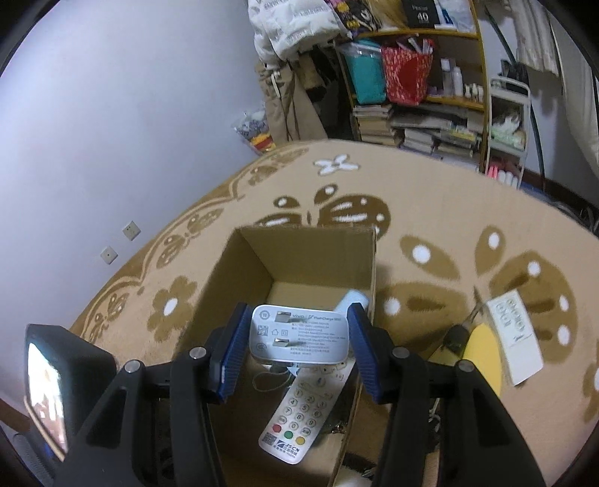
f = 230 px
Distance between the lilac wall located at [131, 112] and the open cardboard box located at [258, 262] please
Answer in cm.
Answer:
approx. 121.6 centimeters
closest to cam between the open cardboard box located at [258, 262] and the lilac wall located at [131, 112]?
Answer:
the open cardboard box
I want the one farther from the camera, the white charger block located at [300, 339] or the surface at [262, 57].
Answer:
the surface at [262, 57]
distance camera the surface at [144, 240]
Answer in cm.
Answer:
approx. 112.4 centimeters
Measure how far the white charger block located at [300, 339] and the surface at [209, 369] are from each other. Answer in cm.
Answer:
approx. 5.3 centimeters
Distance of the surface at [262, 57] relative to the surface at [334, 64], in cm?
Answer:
approx. 40.5 centimeters
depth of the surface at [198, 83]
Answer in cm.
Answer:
approx. 96.2 centimeters
